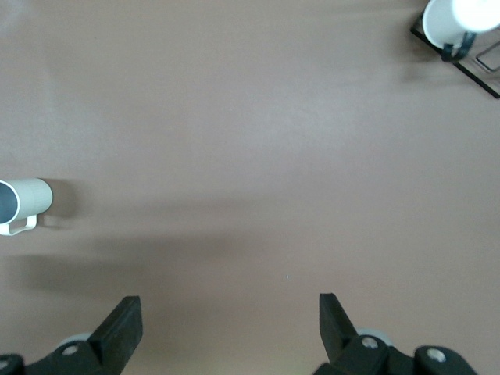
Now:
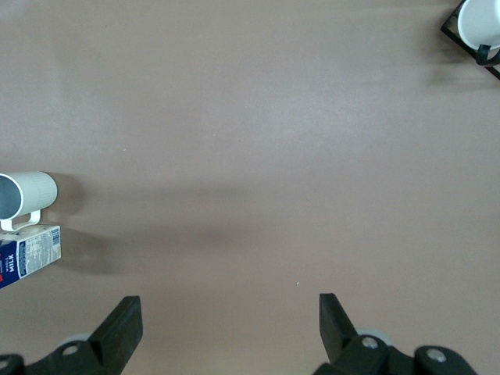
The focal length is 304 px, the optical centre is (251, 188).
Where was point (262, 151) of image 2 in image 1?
[248, 151]
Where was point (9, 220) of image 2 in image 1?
[6, 225]
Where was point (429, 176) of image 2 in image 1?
[407, 169]
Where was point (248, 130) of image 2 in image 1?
[233, 131]
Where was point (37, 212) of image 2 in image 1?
[33, 217]
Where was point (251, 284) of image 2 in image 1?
[242, 280]
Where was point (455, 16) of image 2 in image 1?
[421, 17]
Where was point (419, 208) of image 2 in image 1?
[399, 199]
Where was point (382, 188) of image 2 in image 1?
[363, 182]
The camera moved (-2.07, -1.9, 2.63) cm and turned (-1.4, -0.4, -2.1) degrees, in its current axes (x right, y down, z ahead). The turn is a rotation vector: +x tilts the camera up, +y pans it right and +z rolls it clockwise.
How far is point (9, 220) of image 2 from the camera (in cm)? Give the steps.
Match in image 1: (6, 225)
Lens distortion: small
Corrected for the turn = (6, 225) rotated by (1.4, 0.4, 2.1) degrees = (9, 208)
Disparity in y = 208 − 220 = -12 px
Pixels from centre = 208 − 188 = 20 px
Depth = (focal length × move down − pixels from centre × move ahead) ÷ disparity = (304 × (-1.9) − 20 × 2.63) ÷ (-12) = (-577.6 − 52.6) ÷ (-12) = -630.2 ÷ (-12) = 52.5 cm
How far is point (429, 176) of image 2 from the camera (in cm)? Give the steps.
Match in image 1: (407, 169)
Lens distortion: small
Corrected for the turn = (407, 169) rotated by (1.4, 0.4, 2.1) degrees = (411, 167)
Disparity in x = 411 − 429 = -18 px
Pixels from centre = 411 − 251 = 160 px
Depth = (focal length × move right − pixels from centre × move ahead) ÷ disparity = (304 × (-2.07) − 160 × 2.63) ÷ (-18) = (-629.28 − 420.8) ÷ (-18) = -1050.08 ÷ (-18) = 58.3 cm
